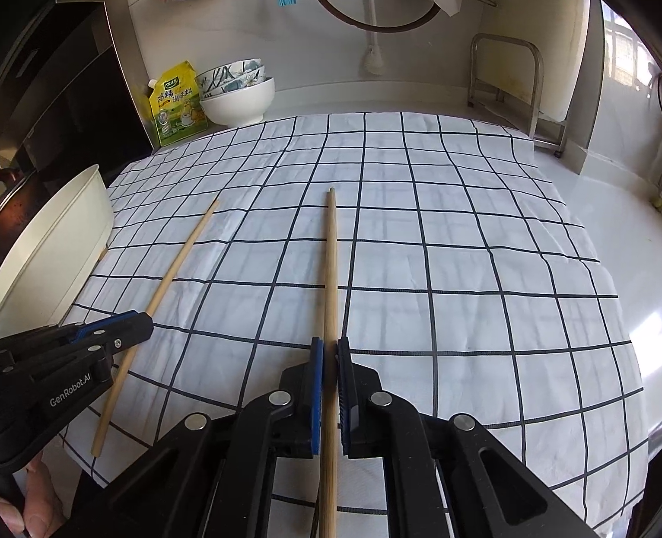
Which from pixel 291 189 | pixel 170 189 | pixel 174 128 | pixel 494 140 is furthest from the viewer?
pixel 174 128

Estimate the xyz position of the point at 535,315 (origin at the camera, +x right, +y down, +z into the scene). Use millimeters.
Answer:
(124, 26, 124)

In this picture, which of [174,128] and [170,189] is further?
[174,128]

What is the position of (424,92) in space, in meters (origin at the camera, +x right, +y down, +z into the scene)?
(0.182, -0.350, 0.416)

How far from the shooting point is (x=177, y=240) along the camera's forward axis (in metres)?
0.21

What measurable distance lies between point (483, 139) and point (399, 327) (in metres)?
0.27

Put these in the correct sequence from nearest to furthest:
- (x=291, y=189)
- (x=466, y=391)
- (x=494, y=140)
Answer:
(x=466, y=391), (x=291, y=189), (x=494, y=140)

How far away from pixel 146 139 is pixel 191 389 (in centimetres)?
55.9

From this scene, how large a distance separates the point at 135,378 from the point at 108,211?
0.737ft

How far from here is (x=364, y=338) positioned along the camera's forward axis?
0.13m

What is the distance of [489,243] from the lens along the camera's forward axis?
16.5 cm

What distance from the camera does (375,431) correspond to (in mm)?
66

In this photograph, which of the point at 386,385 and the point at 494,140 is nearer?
the point at 386,385

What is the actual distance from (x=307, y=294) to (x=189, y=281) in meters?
0.09

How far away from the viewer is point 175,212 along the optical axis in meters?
0.24

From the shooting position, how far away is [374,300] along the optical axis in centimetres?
14.7

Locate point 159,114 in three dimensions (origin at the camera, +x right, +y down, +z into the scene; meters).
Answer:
(-0.372, -0.347, 0.418)

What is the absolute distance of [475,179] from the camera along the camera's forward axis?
0.22m

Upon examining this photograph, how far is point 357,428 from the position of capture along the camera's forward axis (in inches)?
2.62

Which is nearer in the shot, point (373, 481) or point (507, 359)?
point (373, 481)

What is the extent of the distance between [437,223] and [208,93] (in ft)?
1.32

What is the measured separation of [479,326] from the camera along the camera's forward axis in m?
0.13

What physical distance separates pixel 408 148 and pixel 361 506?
314mm
